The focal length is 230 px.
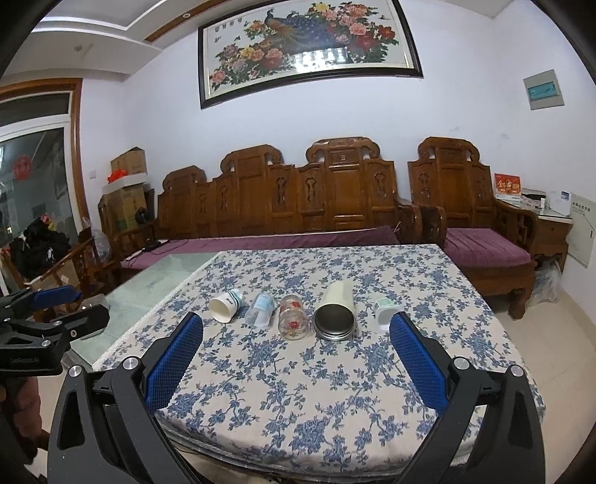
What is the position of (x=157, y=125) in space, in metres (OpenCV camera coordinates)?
(-1.406, -1.269, 1.748)

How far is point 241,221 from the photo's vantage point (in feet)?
5.75

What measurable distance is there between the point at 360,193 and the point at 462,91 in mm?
1243

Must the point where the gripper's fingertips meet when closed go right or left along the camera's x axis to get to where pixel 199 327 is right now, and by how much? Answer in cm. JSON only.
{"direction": "left", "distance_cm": 5.1}

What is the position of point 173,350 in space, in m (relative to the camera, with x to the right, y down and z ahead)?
(-0.052, 0.042, 0.080)

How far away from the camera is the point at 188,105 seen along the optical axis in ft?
5.30

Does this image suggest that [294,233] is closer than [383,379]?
No

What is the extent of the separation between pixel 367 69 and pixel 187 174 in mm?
1731

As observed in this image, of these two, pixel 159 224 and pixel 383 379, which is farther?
pixel 159 224

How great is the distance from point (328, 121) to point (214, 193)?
1073mm

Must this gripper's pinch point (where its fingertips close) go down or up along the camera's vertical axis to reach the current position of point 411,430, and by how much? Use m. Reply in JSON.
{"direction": "down", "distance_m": 0.227}

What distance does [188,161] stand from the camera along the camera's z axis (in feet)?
5.92

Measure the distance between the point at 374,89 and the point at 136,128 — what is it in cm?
239.2

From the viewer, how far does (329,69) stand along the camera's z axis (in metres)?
1.29

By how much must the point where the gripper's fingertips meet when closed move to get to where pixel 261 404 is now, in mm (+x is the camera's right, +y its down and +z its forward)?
(-61, 221, 191)

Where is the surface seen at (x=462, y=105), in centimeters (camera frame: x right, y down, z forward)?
(125.2, -110.1, 112.3)

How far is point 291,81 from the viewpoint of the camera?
1.39 m

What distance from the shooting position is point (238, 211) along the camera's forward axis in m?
1.75

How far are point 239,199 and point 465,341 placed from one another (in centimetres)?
169.9

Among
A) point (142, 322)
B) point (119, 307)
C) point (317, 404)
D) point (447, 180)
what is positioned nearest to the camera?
point (317, 404)

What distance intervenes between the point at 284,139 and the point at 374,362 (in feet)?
5.25

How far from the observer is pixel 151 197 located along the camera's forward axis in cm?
201.3

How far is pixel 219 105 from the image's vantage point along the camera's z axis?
157.0 cm

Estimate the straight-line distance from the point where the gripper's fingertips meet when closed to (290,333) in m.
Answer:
0.39

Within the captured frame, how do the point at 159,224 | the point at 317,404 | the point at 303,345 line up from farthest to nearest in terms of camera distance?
the point at 159,224 > the point at 303,345 > the point at 317,404

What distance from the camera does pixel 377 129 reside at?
138.8cm

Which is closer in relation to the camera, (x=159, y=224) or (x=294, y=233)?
(x=294, y=233)
